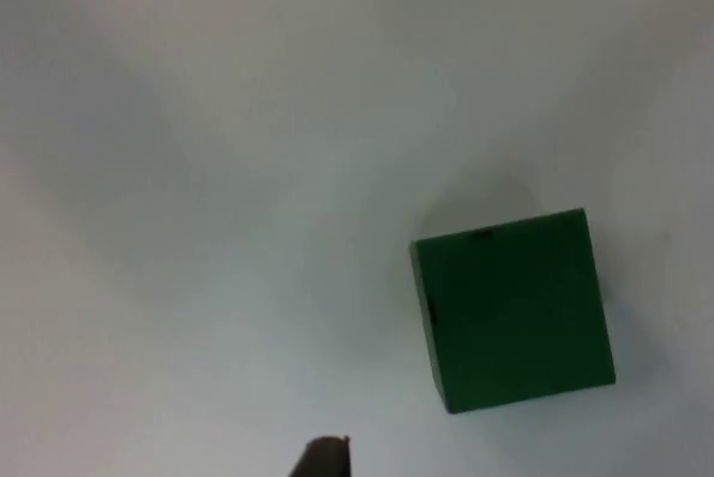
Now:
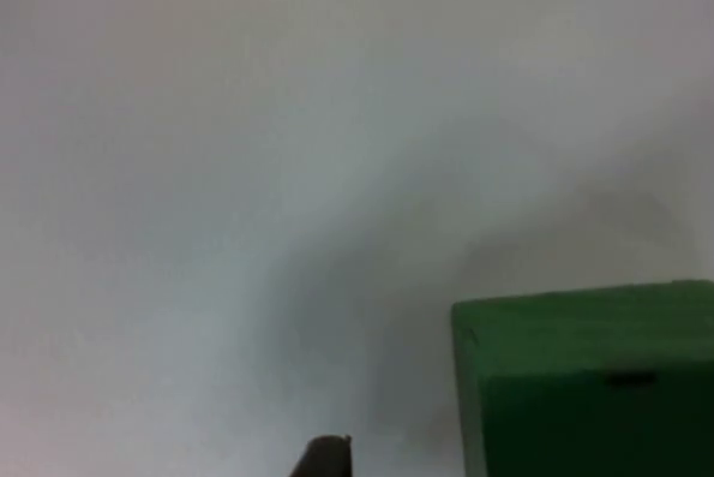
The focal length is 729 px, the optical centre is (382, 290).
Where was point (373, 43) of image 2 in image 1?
[356, 107]
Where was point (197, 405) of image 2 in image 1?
[273, 318]
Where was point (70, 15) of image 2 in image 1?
[192, 107]
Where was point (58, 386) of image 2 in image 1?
[193, 314]
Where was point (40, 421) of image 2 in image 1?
[183, 336]
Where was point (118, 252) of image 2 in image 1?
[224, 234]
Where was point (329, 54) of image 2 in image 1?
[333, 115]
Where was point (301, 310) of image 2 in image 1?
[329, 257]
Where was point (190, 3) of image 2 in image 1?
[256, 95]
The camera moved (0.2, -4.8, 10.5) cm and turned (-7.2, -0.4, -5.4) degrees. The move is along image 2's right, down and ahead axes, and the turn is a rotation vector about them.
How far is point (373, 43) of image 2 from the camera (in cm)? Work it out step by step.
Same point in image 1: (356, 107)
Lens distortion: small
Without the rotation = (356, 107) rotated by (7.2, 0.4, 5.4) degrees = (383, 5)
Disparity in y = 5 - 43 = -38 px
Pixels from centre = 5 - 290 = -285 px
Depth = (focal length * move down - pixels from centre * move ahead) / disparity = (729 * (-4.8) - (-285) * 10.5) / (-38) = (-3499.2 - (-2992.5)) / (-38) = -506.7 / (-38) = 13.3 cm
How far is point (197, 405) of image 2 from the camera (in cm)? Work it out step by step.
Same point in image 1: (273, 318)
Lens distortion: small
Without the rotation = (273, 318) rotated by (7.2, 0.4, 5.4) degrees = (280, 216)
Disparity in y = 216 - 405 = -189 px
Pixels from centre = 216 - 290 = -74 px
Depth = (focal length * move down - pixels from centre * move ahead) / disparity = (729 * (-4.8) - (-74) * 10.5) / (-189) = (-3499.2 - (-777)) / (-189) = -2722.2 / (-189) = 14.4 cm
